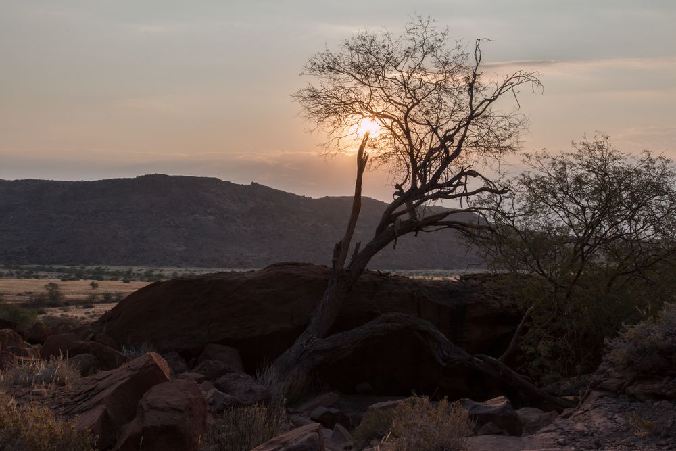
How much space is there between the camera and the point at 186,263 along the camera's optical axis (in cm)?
7806

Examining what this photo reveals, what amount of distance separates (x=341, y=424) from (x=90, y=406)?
4882mm

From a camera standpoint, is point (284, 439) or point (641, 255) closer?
point (284, 439)

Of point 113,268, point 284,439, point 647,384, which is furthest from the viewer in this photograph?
point 113,268

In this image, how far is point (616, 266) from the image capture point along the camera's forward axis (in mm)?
15516

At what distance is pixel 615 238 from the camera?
15234mm

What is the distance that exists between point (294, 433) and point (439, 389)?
8.66 meters

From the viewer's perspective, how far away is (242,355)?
16812 millimetres

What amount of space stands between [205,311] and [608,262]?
9.68 metres

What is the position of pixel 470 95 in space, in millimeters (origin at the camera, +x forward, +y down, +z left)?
(16938, -3232, -3274)

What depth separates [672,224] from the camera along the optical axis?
15.2 metres

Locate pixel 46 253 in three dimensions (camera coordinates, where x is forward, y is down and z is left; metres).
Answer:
(77.94, 3.16, 33.25)

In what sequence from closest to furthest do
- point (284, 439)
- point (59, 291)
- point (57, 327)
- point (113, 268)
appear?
point (284, 439), point (57, 327), point (59, 291), point (113, 268)

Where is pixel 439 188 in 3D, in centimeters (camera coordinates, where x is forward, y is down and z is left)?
(1684, -92, -249)

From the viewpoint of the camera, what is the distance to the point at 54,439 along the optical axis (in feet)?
24.8

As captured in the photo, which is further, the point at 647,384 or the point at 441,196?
the point at 441,196

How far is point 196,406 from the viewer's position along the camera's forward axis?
8.45m

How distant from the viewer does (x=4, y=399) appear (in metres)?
8.84

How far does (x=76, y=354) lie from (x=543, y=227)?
34.7 ft

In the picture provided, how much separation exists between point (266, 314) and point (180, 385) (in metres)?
8.22

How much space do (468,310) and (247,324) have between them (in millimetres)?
5727

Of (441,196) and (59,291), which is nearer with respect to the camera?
(441,196)

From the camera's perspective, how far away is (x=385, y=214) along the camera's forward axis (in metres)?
16.5
